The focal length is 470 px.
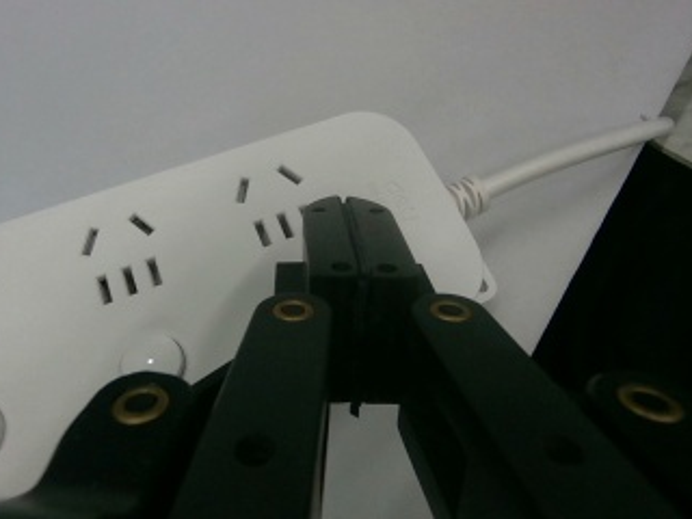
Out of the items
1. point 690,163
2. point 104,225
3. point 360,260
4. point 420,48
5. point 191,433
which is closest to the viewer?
point 191,433

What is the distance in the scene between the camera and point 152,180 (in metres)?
0.127

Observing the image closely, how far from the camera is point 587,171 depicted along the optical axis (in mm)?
180

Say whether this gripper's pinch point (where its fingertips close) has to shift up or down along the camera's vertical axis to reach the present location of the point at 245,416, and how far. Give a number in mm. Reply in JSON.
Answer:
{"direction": "down", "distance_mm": 17}

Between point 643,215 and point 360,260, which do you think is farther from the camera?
point 643,215

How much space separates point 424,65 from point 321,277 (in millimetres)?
142

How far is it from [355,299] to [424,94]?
0.425 ft

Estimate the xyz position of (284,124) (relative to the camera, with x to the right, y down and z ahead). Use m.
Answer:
(-0.024, -0.051, 0.175)

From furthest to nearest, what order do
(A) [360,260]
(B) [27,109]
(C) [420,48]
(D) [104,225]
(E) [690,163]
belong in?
(E) [690,163] > (C) [420,48] > (B) [27,109] > (D) [104,225] > (A) [360,260]

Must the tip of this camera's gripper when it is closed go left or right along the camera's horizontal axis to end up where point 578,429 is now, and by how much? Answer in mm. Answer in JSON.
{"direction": "right", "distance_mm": 26}

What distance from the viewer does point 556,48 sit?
20.3 centimetres

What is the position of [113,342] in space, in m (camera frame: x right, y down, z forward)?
(-0.056, 0.020, 0.109)

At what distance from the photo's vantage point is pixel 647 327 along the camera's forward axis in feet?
0.639

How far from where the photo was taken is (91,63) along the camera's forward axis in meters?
0.178

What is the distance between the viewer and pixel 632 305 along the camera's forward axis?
0.647 ft

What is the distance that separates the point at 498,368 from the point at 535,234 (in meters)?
0.114

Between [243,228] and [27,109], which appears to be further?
[27,109]

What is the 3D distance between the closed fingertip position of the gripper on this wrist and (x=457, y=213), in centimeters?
3.9

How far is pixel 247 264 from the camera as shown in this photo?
120mm

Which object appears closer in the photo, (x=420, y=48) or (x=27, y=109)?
(x=27, y=109)

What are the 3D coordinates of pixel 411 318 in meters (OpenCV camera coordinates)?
(0.010, 0.010, 0.077)

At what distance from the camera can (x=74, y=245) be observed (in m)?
0.117

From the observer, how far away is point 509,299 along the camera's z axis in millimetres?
158

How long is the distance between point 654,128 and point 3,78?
0.245 m

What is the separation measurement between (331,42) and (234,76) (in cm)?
4.3

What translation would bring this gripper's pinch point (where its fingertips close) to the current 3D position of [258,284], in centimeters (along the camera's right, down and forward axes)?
(-2.4, 0.4, 0.7)

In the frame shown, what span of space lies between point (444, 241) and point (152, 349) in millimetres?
79
